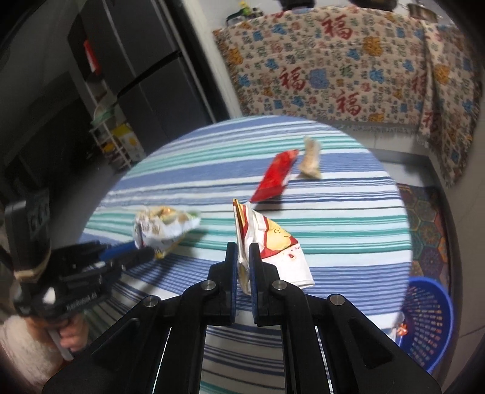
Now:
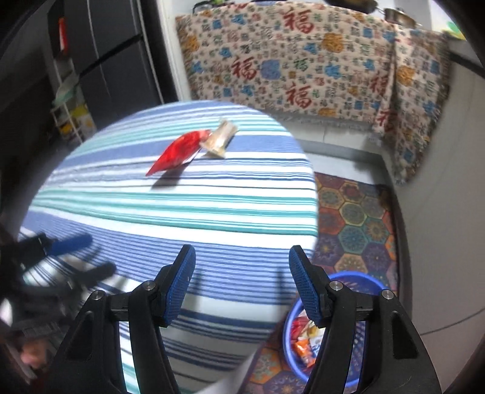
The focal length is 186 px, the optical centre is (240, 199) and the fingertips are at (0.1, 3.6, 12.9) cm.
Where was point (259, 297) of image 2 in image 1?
[379, 308]
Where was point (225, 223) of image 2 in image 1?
[342, 245]
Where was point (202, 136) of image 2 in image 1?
[292, 156]
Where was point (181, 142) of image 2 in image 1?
[279, 164]
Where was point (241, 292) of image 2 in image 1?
[366, 307]
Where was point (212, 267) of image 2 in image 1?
[340, 289]
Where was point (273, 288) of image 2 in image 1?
[390, 299]
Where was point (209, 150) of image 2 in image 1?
[305, 172]
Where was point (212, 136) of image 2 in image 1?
[305, 157]
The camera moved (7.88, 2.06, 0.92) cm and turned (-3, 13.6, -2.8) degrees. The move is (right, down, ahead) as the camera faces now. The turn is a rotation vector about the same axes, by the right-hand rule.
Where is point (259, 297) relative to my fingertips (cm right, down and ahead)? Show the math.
Same point in image 1: (379, 308)
Lens distortion: too large to triangulate
Estimated depth ≈ 13.9 cm
Right of the camera ≈ 1.5 cm
Down from the camera ≈ 8.1 cm
Offset = (right, down, depth) - fingertips = (1.5, 8.1, 13.9) - (0.1, 3.6, 12.9) = (1.4, 4.5, 1.0) cm
Between the fingers? no
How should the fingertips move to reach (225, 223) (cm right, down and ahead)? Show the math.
Same point in image 1: (342, 245)
Lens distortion: too large to triangulate
Estimated depth ≈ 19.1 cm
Right of the camera = (x - centre x) × depth / focal length = (225 - 240) × 19.1 / 186 = -1.5 cm
Down from the camera = (y - centre y) × depth / focal length = (223 - 199) × 19.1 / 186 = 2.5 cm
Offset = (right, down, depth) - fingertips = (-1.5, 2.5, 19.1) - (0.1, 3.6, 12.9) = (-1.6, -1.1, 6.2) cm
Between the fingers? no
